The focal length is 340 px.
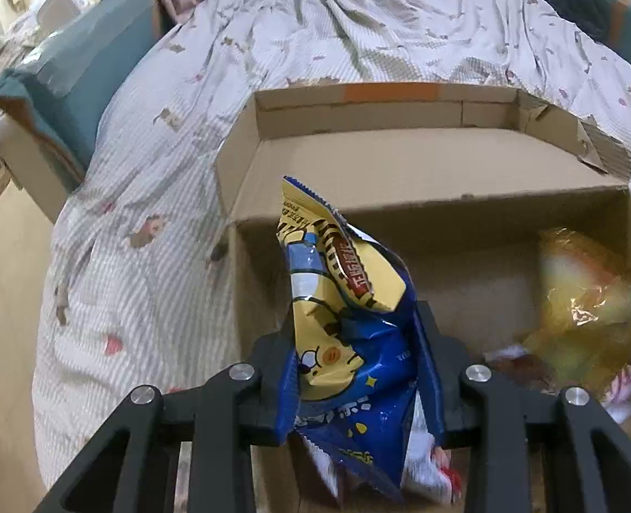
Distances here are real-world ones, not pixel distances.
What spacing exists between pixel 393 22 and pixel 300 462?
805 millimetres

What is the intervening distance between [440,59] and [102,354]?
0.604m

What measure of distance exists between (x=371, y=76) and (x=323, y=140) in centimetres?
24.1

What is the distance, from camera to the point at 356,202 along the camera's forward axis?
0.165 metres

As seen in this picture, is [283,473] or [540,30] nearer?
[283,473]

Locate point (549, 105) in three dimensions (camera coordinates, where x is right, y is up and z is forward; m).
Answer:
(0.226, 0.144, 0.246)

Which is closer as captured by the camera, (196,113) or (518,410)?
(518,410)

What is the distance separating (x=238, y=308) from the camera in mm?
148

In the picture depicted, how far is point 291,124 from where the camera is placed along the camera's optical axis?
29.9 centimetres

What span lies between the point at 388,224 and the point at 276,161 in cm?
10.3

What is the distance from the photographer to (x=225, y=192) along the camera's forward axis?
0.543ft

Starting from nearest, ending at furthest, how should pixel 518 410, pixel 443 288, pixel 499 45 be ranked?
pixel 518 410
pixel 443 288
pixel 499 45

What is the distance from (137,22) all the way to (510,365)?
0.728m

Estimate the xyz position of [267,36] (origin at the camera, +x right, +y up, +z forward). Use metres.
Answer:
(-0.111, 0.437, 0.572)

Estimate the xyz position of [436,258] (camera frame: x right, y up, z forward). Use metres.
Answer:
(0.095, -0.003, 0.254)

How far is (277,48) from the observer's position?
0.535 metres

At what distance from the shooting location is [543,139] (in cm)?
26.3

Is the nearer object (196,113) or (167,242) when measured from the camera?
(167,242)

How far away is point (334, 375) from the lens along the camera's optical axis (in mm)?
96

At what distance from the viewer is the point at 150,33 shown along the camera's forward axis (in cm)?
51.2

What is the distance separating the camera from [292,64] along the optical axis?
0.490m

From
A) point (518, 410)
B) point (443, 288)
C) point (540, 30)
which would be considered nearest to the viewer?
point (518, 410)

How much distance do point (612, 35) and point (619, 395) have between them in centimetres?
121.8
